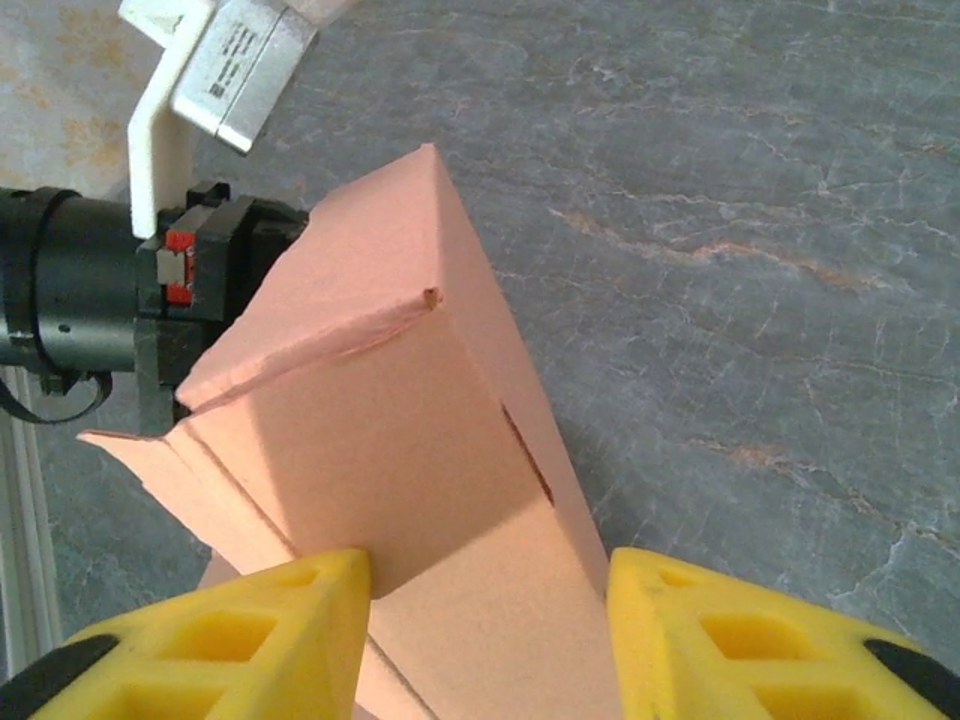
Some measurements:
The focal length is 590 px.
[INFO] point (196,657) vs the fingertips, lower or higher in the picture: Lower.
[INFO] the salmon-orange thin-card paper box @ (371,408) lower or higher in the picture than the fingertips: Higher.
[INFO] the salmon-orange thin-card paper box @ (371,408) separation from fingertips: 0.03 metres.
